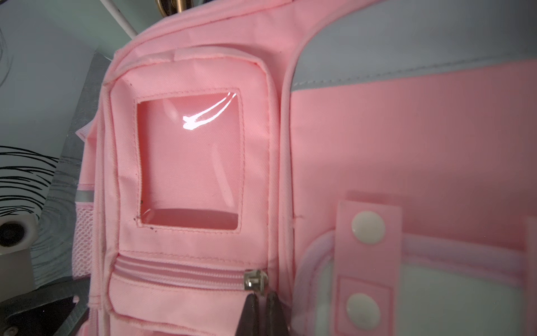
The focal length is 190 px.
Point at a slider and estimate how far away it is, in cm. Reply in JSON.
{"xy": [255, 278], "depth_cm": 8.8}
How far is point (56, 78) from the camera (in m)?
0.353
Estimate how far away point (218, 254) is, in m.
0.106
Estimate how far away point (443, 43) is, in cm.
7.3
